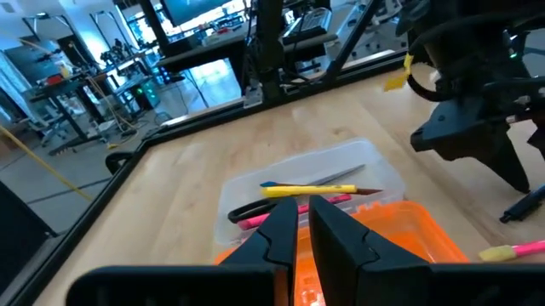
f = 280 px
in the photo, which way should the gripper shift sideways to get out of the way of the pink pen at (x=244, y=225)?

right

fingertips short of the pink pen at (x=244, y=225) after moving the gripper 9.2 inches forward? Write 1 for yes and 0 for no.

0

